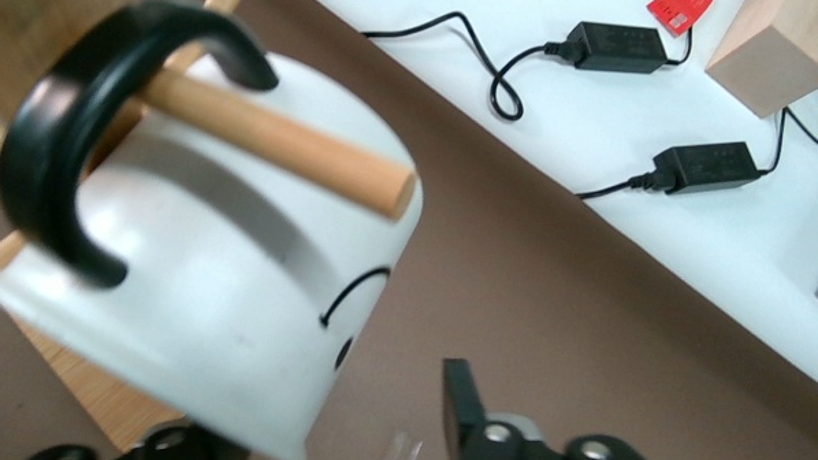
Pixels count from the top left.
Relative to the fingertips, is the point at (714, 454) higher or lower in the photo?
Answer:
In the photo, the point at (714, 454) appears lower than the fingertips.
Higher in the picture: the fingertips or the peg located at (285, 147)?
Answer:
In the picture, the peg located at (285, 147) appears higher than the fingertips.
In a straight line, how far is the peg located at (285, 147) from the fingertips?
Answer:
Something like 0.10 m.
